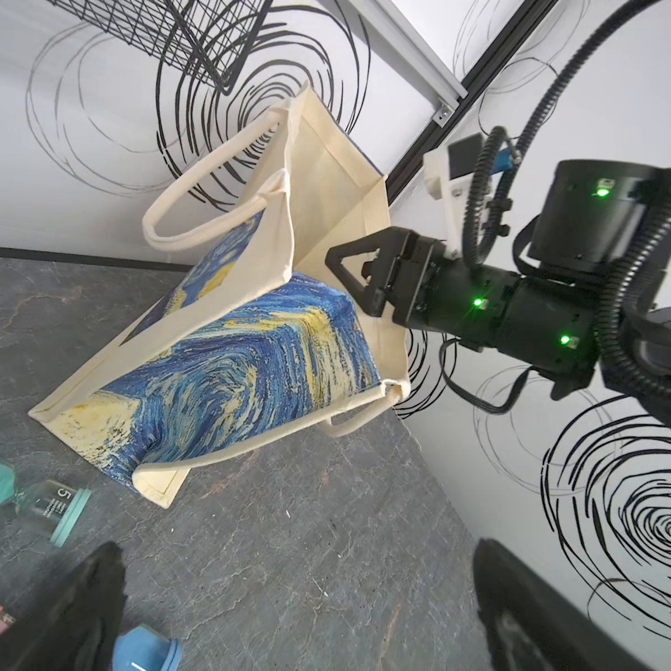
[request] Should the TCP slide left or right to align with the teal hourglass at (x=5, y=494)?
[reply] left
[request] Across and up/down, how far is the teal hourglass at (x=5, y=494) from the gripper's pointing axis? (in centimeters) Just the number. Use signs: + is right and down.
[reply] -23.2, 15.0
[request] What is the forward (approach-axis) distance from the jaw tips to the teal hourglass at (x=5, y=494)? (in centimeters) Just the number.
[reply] 15.2
